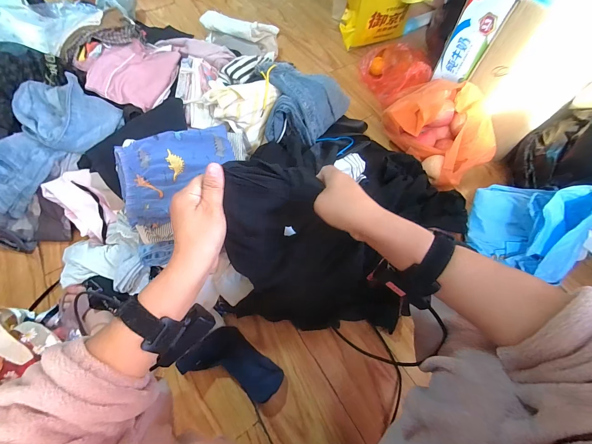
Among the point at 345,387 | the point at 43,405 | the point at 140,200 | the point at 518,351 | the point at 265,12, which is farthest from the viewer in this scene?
the point at 265,12

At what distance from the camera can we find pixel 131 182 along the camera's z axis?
47.2 cm

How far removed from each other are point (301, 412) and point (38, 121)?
0.871 meters

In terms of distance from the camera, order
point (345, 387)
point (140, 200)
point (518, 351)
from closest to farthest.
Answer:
point (518, 351) < point (140, 200) < point (345, 387)

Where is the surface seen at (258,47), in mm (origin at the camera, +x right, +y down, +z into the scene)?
(-138, -647, 1014)

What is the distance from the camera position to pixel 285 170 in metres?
0.348

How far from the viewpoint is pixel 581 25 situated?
2.189 feet

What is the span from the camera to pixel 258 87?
2.192 feet

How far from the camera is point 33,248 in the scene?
0.689 meters

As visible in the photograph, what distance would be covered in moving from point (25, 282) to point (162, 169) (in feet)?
1.637

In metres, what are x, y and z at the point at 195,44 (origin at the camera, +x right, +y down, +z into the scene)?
(-0.288, -0.510, 0.784)

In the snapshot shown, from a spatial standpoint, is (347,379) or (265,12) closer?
(347,379)

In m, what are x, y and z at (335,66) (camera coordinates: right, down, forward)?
(0.155, -0.612, 1.076)

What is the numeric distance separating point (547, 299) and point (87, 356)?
1.269 feet

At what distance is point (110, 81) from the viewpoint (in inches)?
28.21

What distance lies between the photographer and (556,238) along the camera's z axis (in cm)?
55.4

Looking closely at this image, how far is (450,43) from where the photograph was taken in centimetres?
82.6

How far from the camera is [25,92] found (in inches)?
27.01

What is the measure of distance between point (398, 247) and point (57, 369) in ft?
1.046

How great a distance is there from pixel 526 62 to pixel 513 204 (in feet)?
1.510

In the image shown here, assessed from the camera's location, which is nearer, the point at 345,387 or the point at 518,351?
the point at 518,351

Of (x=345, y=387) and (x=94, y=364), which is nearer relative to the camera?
(x=94, y=364)

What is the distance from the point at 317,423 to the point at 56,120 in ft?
2.876
